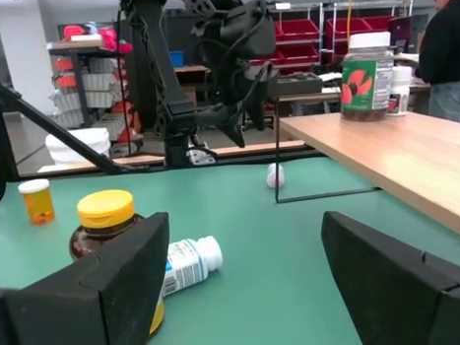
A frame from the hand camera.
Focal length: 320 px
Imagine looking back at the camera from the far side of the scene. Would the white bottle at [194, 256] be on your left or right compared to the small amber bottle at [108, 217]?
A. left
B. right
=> A
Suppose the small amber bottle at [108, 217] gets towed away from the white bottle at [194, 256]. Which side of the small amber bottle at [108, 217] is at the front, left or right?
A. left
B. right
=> A
